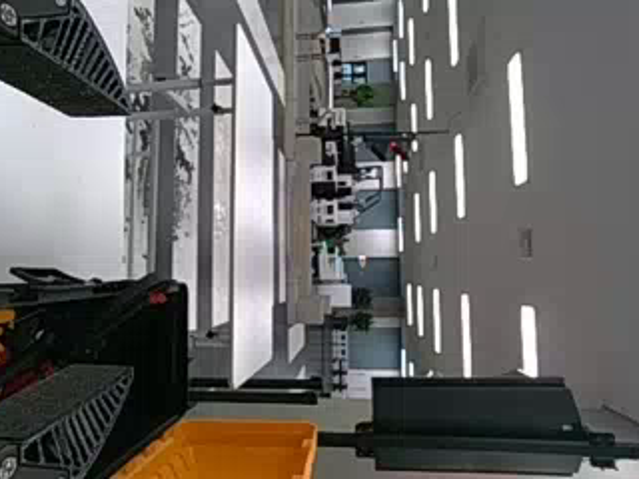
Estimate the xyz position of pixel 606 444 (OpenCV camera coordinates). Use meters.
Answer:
(0.932, 0.669, 1.469)

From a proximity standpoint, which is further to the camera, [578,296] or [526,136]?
[526,136]

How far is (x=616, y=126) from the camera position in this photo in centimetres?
280.9

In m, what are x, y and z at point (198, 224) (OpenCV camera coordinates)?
(-0.859, -0.106, 3.032)

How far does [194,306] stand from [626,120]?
9.654 feet

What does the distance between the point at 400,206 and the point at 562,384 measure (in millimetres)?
8843

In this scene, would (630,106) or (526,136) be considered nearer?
(630,106)

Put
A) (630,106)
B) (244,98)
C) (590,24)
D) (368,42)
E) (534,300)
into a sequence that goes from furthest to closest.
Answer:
(368,42) → (534,300) → (590,24) → (630,106) → (244,98)

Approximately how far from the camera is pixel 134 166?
2094 millimetres

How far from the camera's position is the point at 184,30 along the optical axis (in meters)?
2.757

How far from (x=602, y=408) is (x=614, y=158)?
1.623m

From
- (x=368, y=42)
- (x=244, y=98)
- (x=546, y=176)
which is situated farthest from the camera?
(x=368, y=42)

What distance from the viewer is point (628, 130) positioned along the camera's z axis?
2688mm

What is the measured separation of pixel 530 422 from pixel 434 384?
0.340 meters

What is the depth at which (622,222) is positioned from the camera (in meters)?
2.748

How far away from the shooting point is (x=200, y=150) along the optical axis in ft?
10.126

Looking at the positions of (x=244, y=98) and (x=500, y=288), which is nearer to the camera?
(x=244, y=98)

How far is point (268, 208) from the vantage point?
71.89 inches

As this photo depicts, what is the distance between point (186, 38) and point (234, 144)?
1.876m

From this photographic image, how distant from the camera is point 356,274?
437.06 inches

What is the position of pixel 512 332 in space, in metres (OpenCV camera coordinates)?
(1.965, 0.952, 4.561)

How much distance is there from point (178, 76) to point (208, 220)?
40.99 inches

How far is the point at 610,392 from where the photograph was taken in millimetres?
2873
